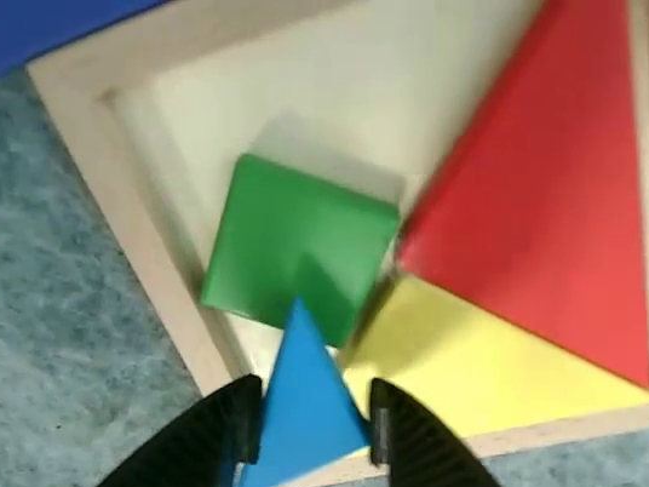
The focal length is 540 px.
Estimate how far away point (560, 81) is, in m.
0.099
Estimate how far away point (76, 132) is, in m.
0.108
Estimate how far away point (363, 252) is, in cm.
11.7
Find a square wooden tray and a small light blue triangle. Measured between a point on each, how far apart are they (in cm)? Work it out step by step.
Square wooden tray: at (145, 238), depth ≈ 11.8 cm
Small light blue triangle: at (305, 418), depth ≈ 11.4 cm
Gap in the image plane ≈ 5.1 cm
Depth gap = 11.8 - 11.4 = 0.4 cm
Total distance = sqrt(gap in the image plane^2 + depth gap^2) = sqrt(5.1^2 + 0.4^2) = 5.1 cm
